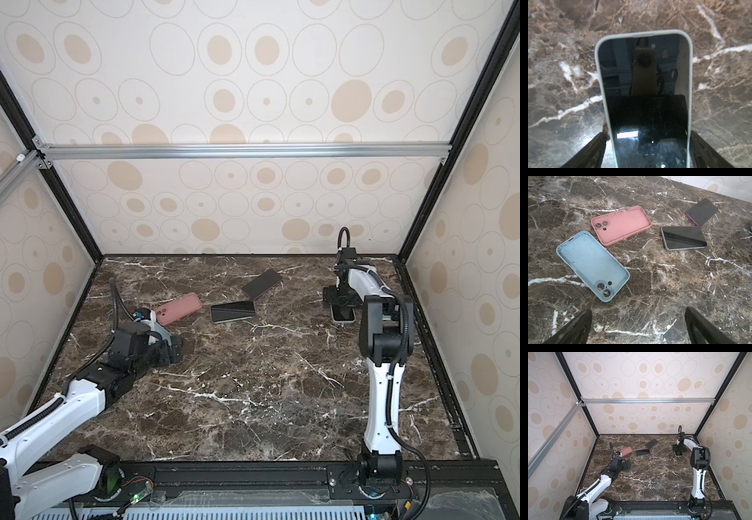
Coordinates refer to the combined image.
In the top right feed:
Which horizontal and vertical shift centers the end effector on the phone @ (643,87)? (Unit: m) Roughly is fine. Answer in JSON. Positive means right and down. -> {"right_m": 0.00, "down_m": -0.05}
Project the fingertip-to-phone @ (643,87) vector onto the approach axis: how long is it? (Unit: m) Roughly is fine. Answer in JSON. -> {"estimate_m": 0.01}
